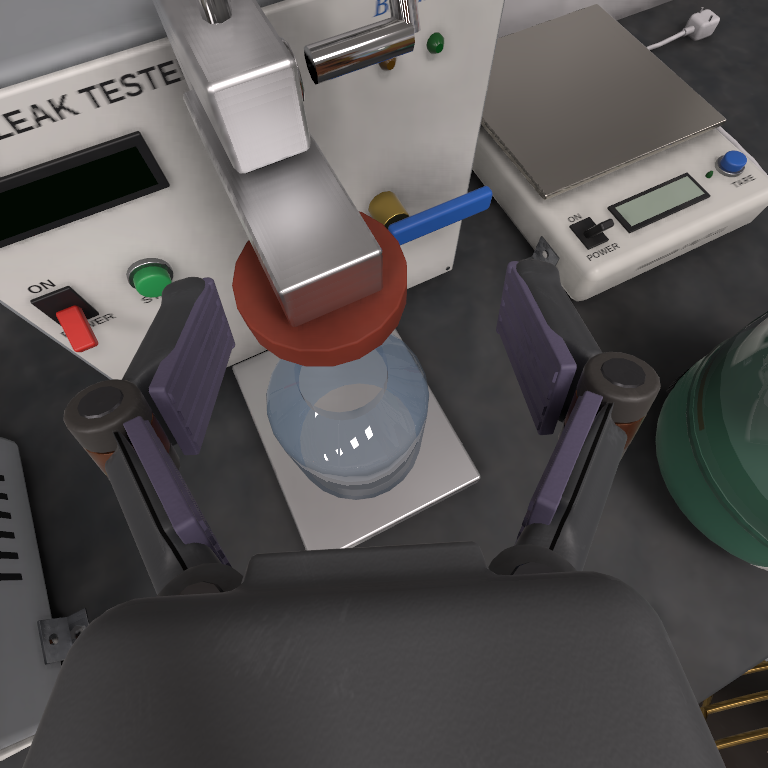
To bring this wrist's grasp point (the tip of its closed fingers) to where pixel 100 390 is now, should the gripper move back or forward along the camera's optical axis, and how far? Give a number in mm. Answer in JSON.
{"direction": "back", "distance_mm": 38}

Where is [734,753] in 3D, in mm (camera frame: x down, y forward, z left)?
(606, 764, -575)

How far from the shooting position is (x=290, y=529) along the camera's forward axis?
40.7 centimetres

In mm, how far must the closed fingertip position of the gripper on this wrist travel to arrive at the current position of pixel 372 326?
45

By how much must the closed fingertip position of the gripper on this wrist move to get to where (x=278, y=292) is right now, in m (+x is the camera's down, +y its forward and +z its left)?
(-0.011, 0.024, 0.030)

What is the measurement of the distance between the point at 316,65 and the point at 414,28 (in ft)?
0.126

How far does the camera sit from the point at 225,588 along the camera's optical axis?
6.8 cm

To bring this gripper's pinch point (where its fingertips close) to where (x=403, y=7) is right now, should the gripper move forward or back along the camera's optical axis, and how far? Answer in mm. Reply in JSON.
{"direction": "forward", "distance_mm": 25}

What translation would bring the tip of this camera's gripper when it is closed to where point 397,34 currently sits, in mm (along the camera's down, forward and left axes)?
(-103, 28, -11)

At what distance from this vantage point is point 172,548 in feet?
0.257

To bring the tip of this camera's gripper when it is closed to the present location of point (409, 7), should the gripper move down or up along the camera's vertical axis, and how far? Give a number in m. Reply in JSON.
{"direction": "up", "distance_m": 0.110}

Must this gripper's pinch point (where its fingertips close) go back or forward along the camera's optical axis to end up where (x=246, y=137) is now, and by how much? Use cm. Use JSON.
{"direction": "forward", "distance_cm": 2.2}

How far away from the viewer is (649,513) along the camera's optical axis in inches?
16.01

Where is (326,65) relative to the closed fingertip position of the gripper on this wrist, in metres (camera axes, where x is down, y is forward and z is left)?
(-0.090, 0.025, 0.014)

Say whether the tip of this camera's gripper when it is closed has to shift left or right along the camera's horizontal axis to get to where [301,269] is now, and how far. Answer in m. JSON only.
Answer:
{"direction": "left", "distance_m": 0.023}

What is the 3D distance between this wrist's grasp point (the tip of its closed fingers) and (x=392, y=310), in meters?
0.050

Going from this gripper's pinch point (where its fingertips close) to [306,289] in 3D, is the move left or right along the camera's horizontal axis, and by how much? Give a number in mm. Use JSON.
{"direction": "left", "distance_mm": 21}
